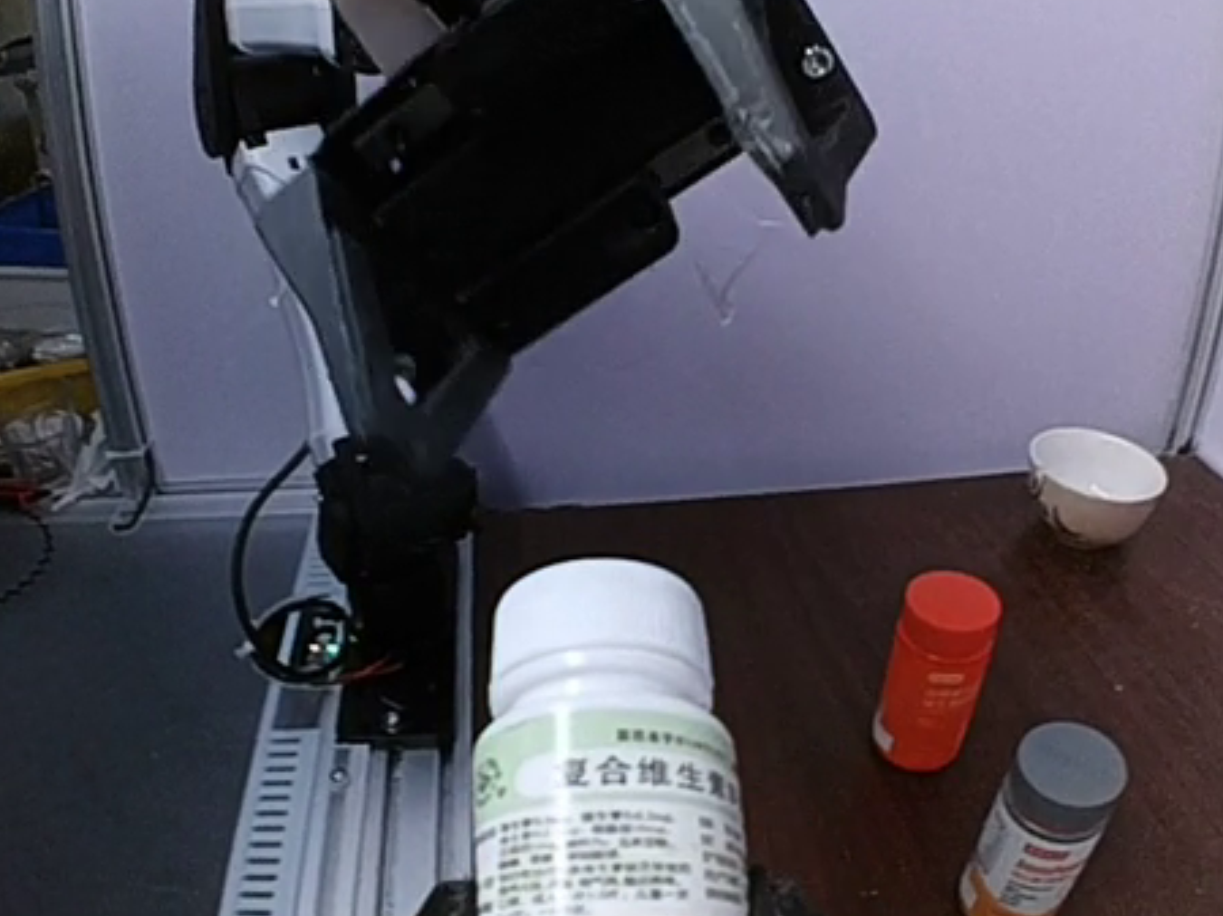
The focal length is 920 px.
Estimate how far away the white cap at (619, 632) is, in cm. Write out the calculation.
Actual size ≈ 2.4 cm
Edges: (493, 638), (705, 629)
Size in pixels = √((705 − 493)² + (638 − 629)²) = 212 px
Depth = focal length × actual size ÷ size in pixels = 920 × 2.4 ÷ 212 = 10.4 cm
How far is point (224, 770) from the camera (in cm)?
47.2
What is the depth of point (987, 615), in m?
0.436
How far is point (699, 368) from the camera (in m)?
0.755
